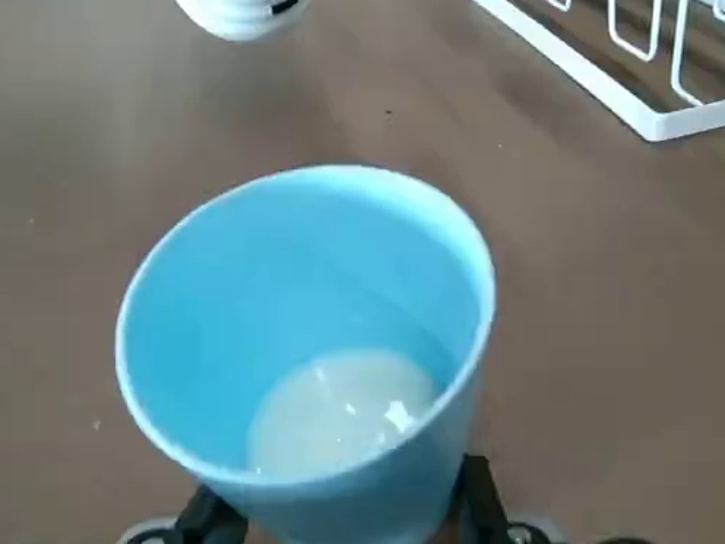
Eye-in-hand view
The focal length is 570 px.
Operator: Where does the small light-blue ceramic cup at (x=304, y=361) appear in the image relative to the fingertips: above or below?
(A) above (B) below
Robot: (A) above
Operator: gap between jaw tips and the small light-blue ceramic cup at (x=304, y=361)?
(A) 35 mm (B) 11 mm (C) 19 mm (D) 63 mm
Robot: (A) 35 mm
